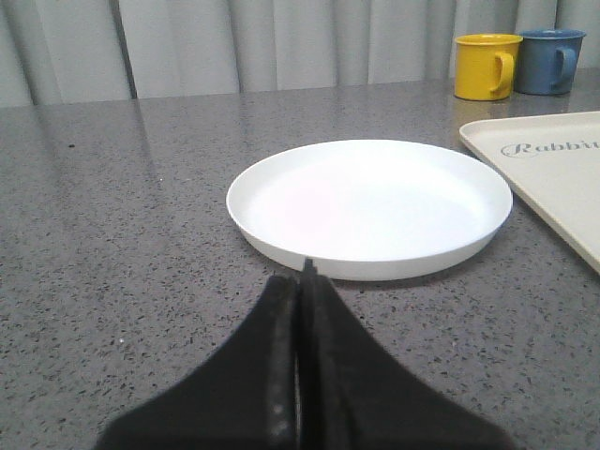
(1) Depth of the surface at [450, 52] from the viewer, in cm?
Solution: About 69.1 cm from the camera.
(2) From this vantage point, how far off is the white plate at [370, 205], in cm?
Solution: Around 32.9 cm.
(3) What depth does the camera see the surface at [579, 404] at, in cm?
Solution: About 17.4 cm.
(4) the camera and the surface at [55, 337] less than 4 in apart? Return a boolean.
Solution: false
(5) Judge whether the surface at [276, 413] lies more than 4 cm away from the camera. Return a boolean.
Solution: true
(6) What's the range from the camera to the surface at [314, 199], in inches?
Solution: It's 13.5 in away.
